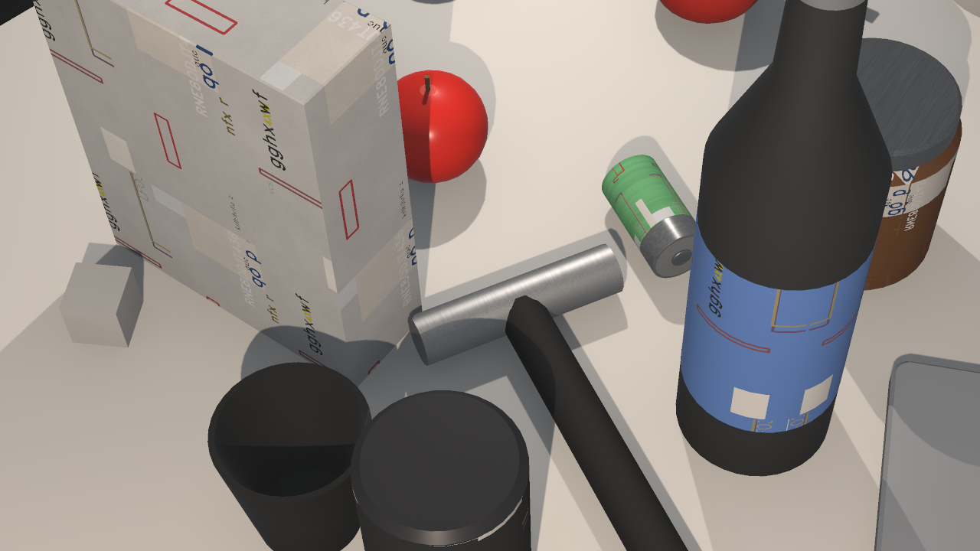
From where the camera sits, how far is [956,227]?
0.869 metres

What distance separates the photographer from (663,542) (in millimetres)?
731

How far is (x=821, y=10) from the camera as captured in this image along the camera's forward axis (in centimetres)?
57.0

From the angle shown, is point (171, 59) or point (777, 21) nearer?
point (171, 59)

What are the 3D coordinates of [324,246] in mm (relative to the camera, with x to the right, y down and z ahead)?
(-75, -13, 726)

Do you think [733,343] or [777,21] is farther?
[777,21]

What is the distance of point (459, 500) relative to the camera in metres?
0.652

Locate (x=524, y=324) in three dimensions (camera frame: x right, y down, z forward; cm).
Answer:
(1.7, 2.4, 80.9)

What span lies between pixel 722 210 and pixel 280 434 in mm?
247

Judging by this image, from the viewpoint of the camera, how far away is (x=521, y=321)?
81.1 cm

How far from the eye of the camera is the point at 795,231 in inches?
24.87

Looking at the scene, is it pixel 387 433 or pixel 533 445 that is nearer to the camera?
pixel 387 433

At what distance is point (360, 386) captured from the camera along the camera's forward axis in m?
0.819

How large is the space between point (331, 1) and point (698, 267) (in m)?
0.194

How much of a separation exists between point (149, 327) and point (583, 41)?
0.311 metres

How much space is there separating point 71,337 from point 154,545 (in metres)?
0.132

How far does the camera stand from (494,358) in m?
0.827
